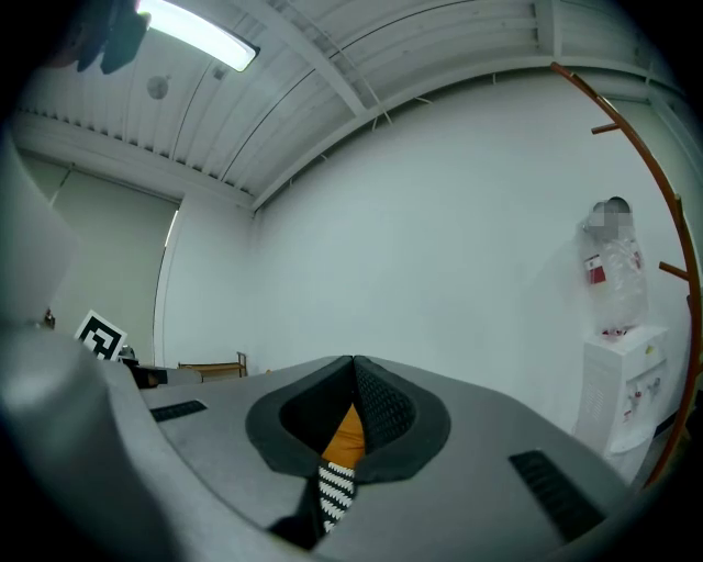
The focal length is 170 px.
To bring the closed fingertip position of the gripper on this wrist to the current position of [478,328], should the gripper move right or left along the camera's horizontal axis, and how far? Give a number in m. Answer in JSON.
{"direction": "right", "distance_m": 0.574}

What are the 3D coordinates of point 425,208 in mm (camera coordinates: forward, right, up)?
(838, 413, 390)

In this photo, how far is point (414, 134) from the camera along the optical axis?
3.039 ft

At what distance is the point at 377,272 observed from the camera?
37.65 inches

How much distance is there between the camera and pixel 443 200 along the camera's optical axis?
0.783 meters

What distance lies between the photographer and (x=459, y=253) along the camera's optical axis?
71.1cm

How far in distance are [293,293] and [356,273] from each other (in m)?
0.644

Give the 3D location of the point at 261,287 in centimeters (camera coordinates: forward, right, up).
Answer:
(172.4, -100.3, -10.3)

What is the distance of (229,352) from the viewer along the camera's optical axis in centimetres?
155.9

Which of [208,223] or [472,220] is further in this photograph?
[208,223]

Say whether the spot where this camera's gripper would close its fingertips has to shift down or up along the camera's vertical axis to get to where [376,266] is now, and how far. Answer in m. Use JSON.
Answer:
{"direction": "up", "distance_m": 0.122}

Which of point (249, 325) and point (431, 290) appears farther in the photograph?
point (249, 325)

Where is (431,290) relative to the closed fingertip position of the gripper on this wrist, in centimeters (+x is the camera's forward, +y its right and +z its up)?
(66.4, 40.0, -0.9)

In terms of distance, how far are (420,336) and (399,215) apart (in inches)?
26.89

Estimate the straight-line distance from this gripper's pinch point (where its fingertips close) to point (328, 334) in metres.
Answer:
1.053

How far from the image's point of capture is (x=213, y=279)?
1593 millimetres

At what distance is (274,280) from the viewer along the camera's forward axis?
5.212 ft

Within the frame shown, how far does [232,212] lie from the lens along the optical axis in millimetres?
1864

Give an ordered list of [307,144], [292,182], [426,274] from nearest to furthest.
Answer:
[426,274]
[307,144]
[292,182]

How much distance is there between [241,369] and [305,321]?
1141 millimetres

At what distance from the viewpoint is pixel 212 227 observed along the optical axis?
1.647 metres

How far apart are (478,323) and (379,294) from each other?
0.521 metres

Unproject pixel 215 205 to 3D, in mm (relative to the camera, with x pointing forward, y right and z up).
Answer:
(1689, -1754, 934)

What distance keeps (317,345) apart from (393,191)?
1171 millimetres

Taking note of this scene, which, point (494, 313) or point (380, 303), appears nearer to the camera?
point (494, 313)

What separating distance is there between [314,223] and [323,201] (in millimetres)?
209

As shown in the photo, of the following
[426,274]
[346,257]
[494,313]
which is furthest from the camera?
[346,257]
